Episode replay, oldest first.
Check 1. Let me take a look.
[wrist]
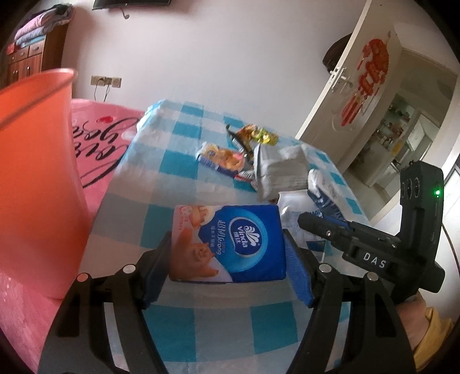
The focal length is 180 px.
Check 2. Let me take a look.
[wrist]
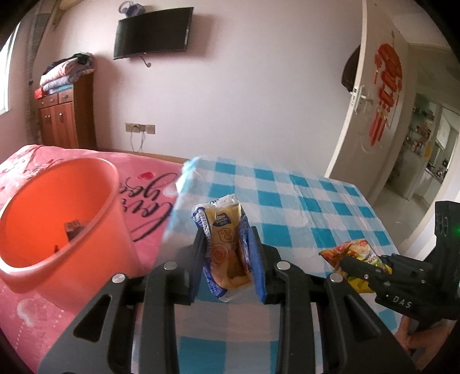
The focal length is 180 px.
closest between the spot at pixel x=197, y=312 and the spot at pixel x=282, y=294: spot at pixel x=282, y=294
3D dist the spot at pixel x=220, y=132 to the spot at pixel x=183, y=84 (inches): 21.2
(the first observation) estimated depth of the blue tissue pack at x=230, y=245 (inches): 4.1
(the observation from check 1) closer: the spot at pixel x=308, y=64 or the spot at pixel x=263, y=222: spot at pixel x=263, y=222
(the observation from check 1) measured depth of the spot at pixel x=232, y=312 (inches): 5.5
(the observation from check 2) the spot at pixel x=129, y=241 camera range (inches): 8.4
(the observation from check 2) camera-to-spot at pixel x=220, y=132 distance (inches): 58.0
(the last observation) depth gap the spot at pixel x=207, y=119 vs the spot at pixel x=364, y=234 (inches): 42.3
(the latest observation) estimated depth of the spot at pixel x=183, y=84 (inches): 49.2
